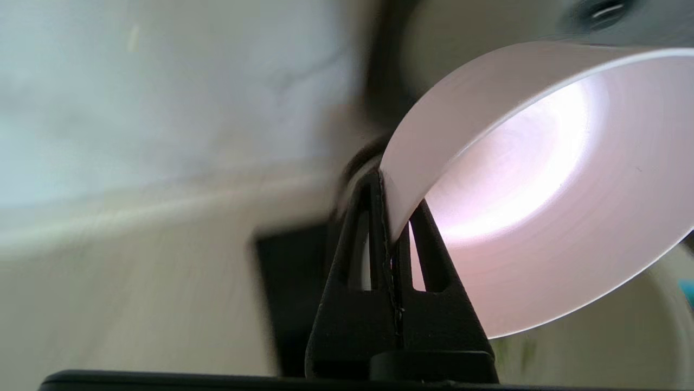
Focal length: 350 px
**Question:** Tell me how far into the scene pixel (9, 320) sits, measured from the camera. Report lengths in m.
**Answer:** That's 0.381 m.

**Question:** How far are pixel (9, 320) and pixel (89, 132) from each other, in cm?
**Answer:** About 22.5 cm apart.

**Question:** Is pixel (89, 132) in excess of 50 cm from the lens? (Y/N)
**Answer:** N

